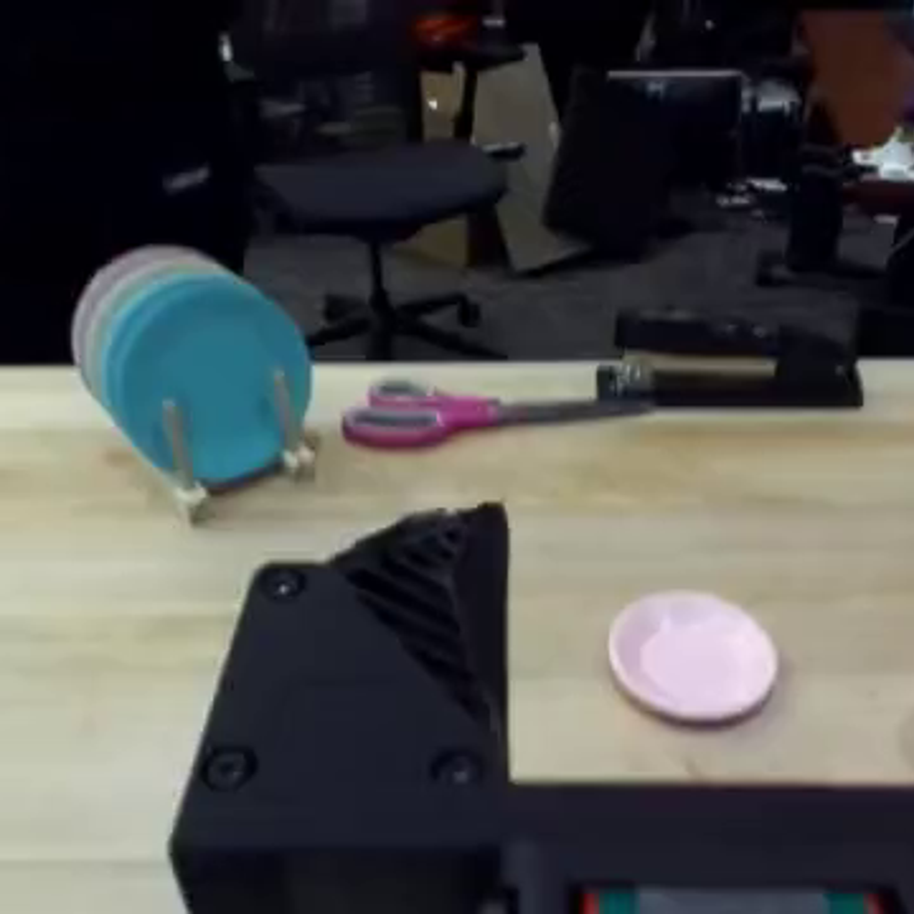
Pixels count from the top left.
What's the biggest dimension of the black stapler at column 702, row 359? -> 16.2 cm
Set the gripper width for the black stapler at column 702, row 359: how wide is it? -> 6.0 cm
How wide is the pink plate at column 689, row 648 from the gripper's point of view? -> 7.8 cm
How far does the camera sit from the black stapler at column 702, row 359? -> 62.9 cm
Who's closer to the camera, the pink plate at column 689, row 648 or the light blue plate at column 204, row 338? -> The pink plate
